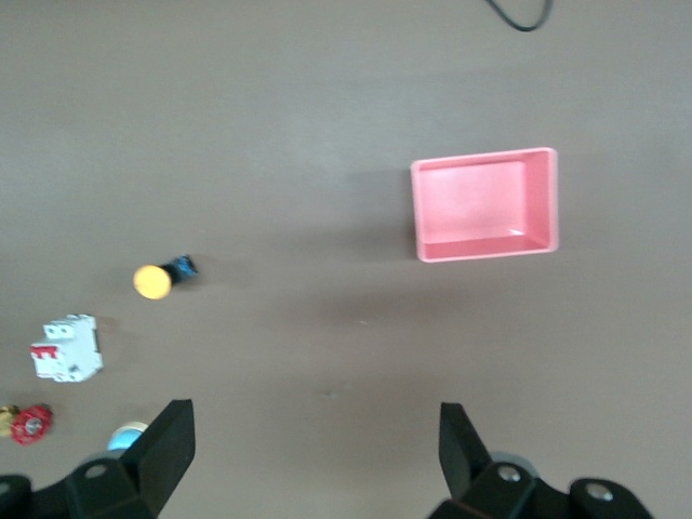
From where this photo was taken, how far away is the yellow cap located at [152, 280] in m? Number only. 0.470
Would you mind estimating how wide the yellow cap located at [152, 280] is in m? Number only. 0.043
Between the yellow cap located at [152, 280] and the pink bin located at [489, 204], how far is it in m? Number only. 0.404
